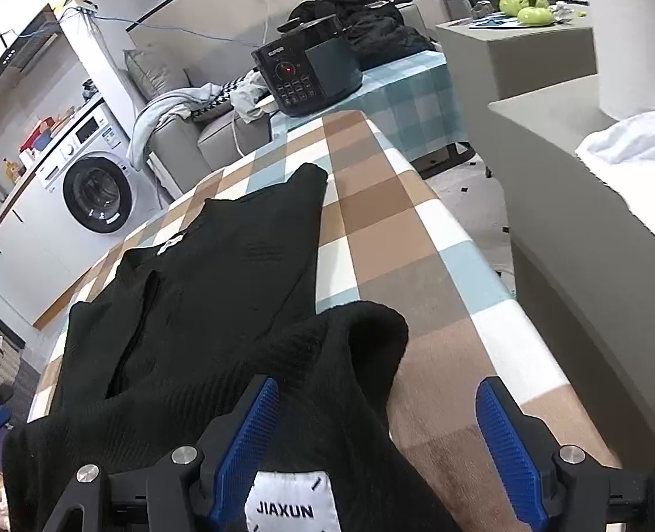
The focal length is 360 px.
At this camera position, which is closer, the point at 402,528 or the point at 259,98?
the point at 402,528

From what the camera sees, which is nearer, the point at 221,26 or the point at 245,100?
the point at 245,100

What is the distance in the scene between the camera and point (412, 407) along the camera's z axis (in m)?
0.191

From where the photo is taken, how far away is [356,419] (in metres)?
0.150

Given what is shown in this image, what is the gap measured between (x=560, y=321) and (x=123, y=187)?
2322 millimetres

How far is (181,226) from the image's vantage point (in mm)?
579

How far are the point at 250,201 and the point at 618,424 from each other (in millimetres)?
516

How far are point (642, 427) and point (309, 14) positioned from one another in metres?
2.178

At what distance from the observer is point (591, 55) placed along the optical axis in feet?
1.531

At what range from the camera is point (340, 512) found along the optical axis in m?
0.147

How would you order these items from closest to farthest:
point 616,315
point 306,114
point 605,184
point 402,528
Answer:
point 402,528 → point 605,184 → point 616,315 → point 306,114

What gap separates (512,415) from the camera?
80 mm

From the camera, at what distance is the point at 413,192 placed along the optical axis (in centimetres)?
34.2

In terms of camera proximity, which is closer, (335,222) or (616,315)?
(616,315)

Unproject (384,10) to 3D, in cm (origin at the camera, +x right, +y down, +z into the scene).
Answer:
(21.5, -118.0, 131.1)

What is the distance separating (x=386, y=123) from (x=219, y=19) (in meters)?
1.797

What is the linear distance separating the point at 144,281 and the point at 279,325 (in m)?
0.257

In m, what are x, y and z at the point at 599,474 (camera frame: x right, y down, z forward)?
(0.059, 0.046, 0.051)

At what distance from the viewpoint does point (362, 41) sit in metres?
1.148

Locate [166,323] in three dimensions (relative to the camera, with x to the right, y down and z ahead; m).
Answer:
(-0.169, 0.057, 0.340)

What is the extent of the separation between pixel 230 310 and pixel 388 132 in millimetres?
945

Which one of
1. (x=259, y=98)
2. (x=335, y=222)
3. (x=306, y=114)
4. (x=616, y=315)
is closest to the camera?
(x=616, y=315)

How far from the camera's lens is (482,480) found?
14.3cm
